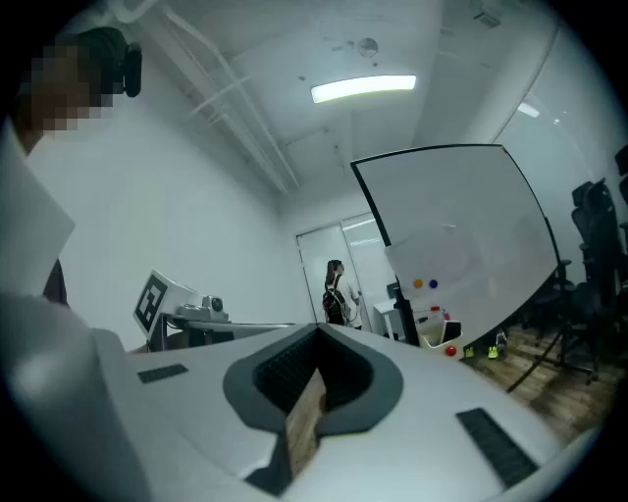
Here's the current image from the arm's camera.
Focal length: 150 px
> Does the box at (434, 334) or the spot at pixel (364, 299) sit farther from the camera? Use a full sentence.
Depth comparison of the box at (434, 334) and the spot at pixel (364, 299): the farther is the spot at pixel (364, 299).
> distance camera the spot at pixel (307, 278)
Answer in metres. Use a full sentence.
The spot at pixel (307, 278) is at a depth of 2.874 metres.
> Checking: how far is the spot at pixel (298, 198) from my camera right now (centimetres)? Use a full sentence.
The distance from the camera to the spot at pixel (298, 198) is 316.6 centimetres.
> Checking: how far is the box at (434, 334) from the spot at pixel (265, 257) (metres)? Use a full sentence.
The 3D distance between the box at (434, 334) and the spot at pixel (265, 257) comes to 2.241 metres.
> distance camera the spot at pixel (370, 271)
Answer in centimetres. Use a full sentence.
The distance between the lens and the spot at pixel (370, 271) is 255.2 centimetres.
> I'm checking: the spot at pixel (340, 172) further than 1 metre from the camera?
yes
